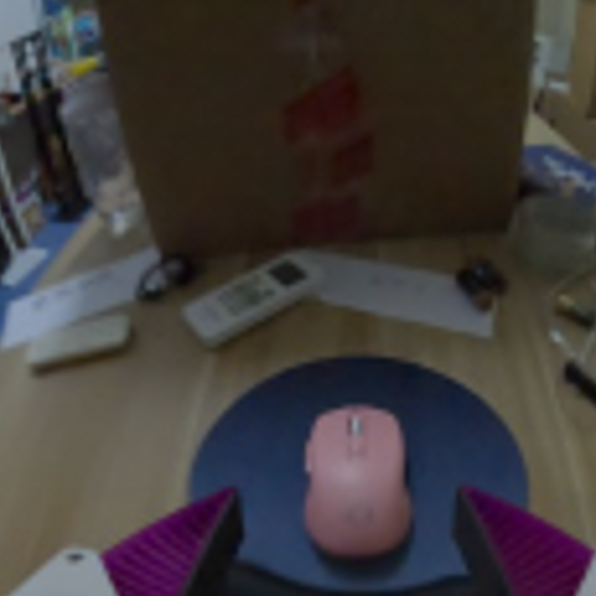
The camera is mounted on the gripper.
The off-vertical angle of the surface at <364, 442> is 76°.
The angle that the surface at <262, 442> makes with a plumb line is 90°.
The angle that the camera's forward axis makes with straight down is 51°.
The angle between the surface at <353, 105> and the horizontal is 89°.
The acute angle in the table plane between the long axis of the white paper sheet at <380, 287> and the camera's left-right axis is 24°.
